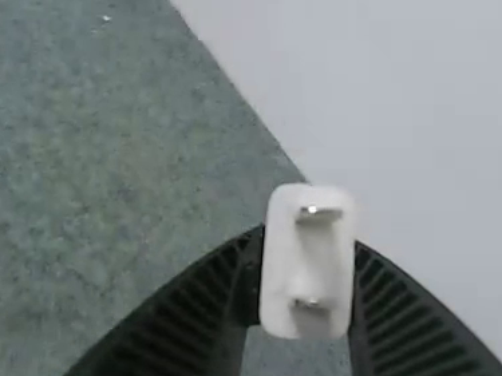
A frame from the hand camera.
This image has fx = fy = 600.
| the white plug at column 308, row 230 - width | 0.7in. |
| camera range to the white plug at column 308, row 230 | 4.8in. |
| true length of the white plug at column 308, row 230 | 1.2in. |
